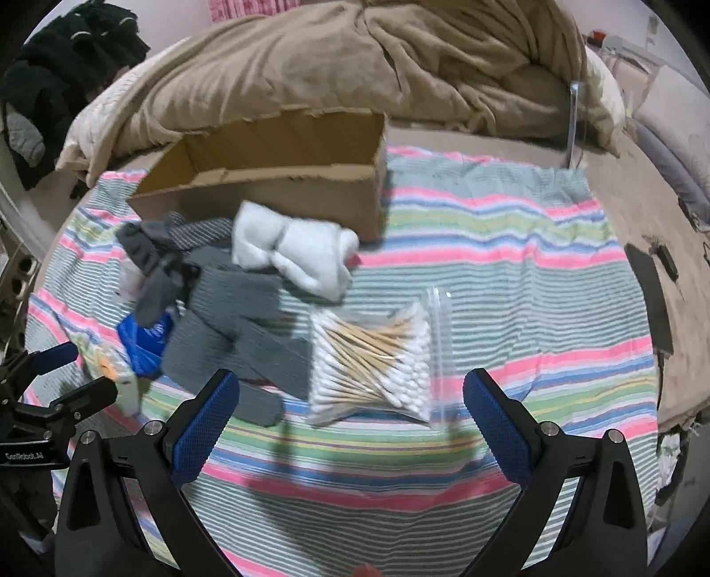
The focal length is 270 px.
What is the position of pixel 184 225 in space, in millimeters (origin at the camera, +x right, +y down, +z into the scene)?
(-137, -53, 190)

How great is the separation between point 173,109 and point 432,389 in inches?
25.08

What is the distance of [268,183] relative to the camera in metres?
0.170

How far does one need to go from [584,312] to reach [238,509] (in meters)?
0.324

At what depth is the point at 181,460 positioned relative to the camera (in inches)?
2.29

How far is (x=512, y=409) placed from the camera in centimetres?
7.6

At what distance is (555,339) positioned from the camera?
16.9 centimetres

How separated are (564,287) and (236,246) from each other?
272 mm

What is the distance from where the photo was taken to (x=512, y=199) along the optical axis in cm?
24.1

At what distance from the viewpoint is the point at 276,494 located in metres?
0.146

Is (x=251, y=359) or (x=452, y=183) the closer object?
(x=251, y=359)

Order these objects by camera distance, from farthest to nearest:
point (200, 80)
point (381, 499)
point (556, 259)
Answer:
point (200, 80) → point (556, 259) → point (381, 499)

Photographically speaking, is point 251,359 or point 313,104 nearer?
point 251,359

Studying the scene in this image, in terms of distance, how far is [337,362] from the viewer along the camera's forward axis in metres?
0.150

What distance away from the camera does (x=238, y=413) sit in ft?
0.524

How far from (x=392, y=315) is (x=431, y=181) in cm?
17.1

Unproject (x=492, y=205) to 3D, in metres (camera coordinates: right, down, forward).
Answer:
(0.142, -0.085, 0.239)

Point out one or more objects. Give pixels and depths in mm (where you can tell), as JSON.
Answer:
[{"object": "open cardboard box", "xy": [274, 178], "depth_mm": 166}, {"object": "phone", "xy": [652, 293]}, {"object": "striped cloth", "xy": [510, 266], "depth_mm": 187}, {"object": "beige blanket", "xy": [355, 66], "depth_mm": 323}]
